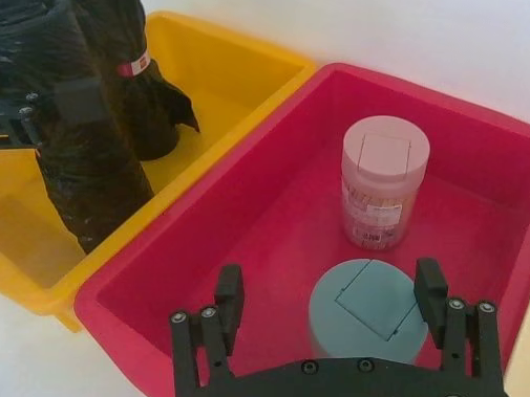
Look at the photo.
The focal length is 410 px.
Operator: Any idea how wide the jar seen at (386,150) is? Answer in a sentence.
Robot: I'd put it at 45 mm.
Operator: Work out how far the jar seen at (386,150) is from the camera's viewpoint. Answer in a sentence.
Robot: It's 234 mm away.
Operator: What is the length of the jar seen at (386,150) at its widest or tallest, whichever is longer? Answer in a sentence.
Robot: It comes to about 88 mm.
